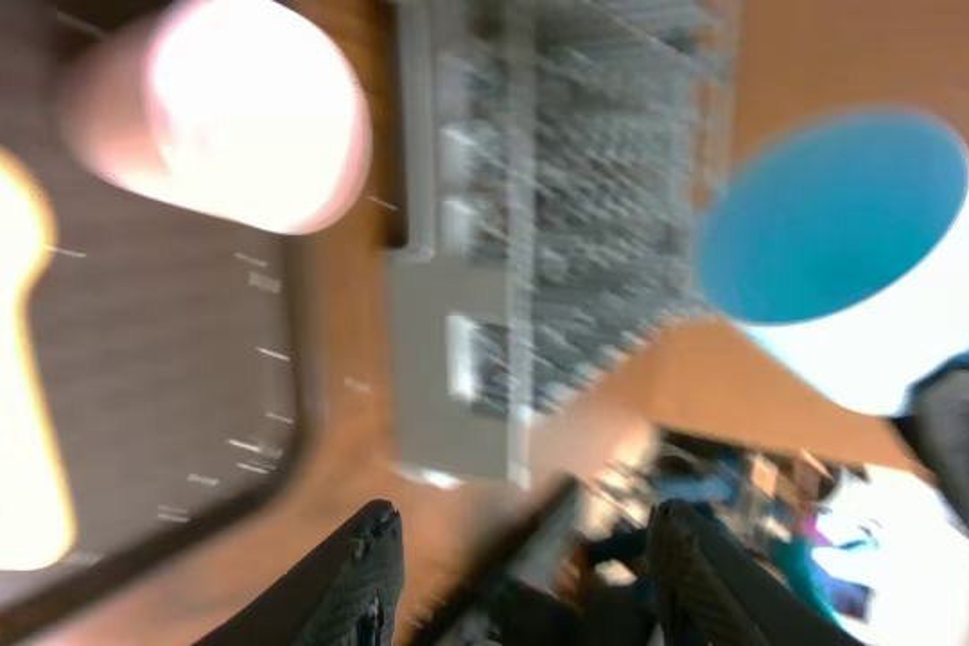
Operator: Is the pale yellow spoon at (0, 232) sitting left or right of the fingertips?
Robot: left
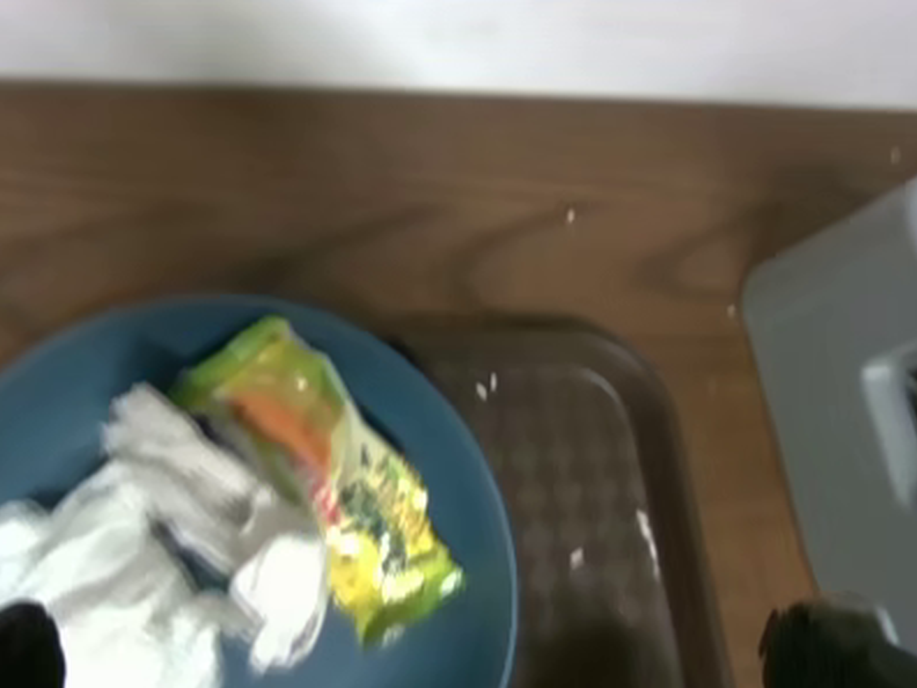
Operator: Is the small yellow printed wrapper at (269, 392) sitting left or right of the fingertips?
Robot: left
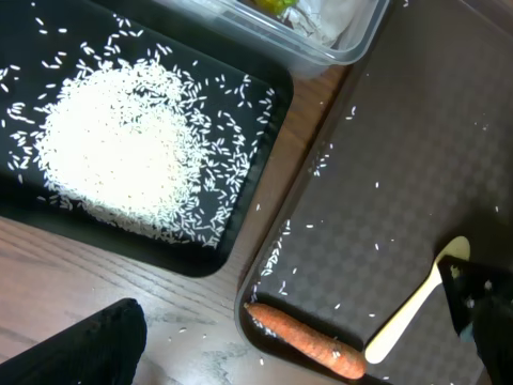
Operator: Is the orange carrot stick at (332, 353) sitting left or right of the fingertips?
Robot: right
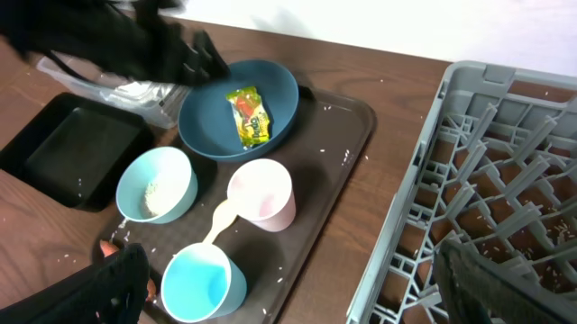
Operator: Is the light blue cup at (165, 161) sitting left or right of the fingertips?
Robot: left
